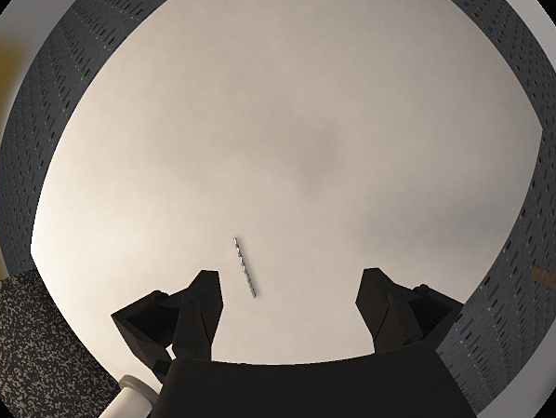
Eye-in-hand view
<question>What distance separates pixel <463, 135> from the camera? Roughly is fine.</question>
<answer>15 centimetres</answer>
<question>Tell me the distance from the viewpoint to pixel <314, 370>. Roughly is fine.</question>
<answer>4 centimetres</answer>
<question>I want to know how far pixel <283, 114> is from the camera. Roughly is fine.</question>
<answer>17 centimetres</answer>
